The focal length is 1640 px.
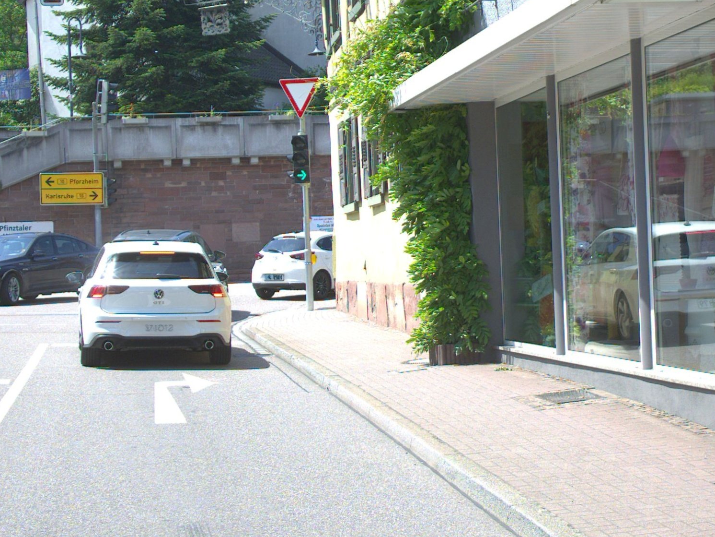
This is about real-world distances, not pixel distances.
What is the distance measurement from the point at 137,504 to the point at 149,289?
30.3ft

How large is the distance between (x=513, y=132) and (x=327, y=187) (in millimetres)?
38161

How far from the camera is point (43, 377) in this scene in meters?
17.4

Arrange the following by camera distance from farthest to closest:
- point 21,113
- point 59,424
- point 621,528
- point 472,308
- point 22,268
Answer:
point 21,113, point 22,268, point 472,308, point 59,424, point 621,528

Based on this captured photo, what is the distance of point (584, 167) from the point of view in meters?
14.0

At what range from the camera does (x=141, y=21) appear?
194 ft

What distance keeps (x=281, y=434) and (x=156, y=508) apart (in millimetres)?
3513

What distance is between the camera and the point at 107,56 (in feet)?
198

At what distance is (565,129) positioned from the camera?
14.1m

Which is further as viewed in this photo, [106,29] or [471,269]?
[106,29]

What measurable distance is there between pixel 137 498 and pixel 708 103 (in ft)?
19.7

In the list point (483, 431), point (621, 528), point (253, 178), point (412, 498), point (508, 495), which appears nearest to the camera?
point (621, 528)

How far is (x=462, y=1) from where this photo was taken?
15.8m

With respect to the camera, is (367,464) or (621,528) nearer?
(621,528)

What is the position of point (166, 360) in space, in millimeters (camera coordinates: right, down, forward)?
(-2324, 1108, 19972)

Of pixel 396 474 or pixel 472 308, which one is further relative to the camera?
pixel 472 308

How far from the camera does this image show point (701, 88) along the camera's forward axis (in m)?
13.3

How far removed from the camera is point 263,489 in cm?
992

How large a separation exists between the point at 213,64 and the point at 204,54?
69 centimetres

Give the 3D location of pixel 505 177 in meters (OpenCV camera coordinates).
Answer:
(1.47, -0.90, 16.32)

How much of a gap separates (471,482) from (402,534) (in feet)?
4.53

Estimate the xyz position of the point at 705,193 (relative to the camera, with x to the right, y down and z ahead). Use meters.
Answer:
(2.68, -0.57, 12.59)

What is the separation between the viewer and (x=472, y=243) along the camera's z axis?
1637 centimetres
